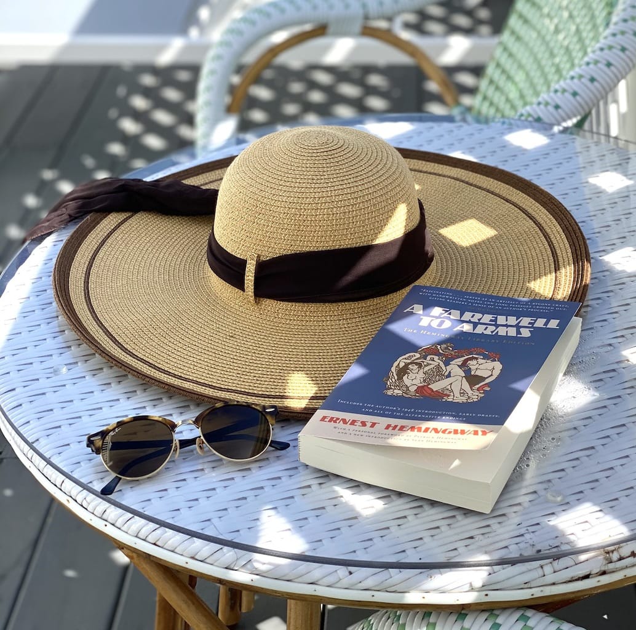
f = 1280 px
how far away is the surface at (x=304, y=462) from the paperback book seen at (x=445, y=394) ~4.5 in
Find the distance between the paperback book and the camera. 36.4 in from the camera.
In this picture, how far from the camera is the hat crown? The camera is 40.4 in from the hat crown.
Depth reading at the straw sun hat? 40.3 in, roughly.
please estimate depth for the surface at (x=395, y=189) Looks like 40.9 in.
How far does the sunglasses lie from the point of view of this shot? 36.8 in from the camera.
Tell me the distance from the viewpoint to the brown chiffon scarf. It's about 40.7 in away.
